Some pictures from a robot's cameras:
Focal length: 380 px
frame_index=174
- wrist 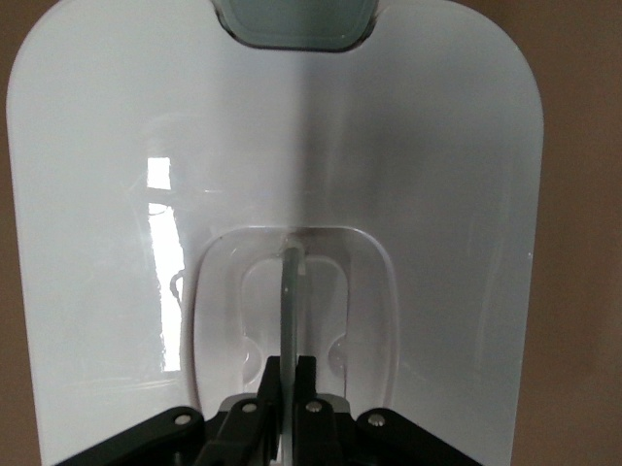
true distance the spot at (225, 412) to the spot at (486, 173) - 15.4 cm.
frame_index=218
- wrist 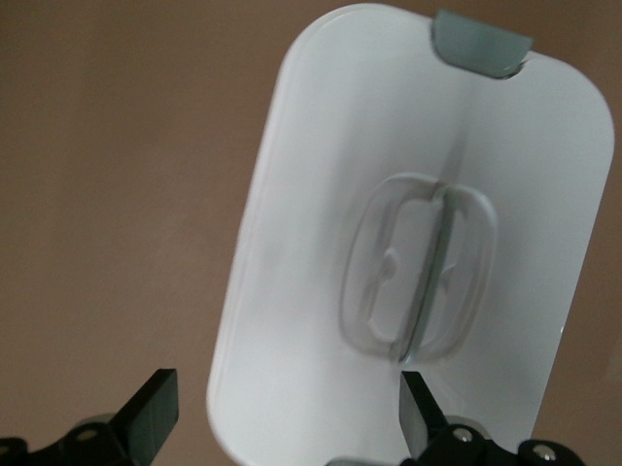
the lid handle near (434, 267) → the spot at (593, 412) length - 35.9 cm.
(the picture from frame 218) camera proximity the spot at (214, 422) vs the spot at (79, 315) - The spot at (214, 422).
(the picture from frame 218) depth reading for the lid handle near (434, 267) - 25.1 cm.
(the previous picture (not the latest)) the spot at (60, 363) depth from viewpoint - 16.9 cm.
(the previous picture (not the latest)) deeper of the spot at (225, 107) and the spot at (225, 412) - The spot at (225, 107).
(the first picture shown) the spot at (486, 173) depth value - 18.1 cm.
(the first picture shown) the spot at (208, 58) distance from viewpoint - 15.8 cm.
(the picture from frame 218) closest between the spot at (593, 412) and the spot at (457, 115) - The spot at (457, 115).
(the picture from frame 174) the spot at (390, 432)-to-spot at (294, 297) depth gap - 5.8 cm.
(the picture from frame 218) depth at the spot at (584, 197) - 25.6 cm.
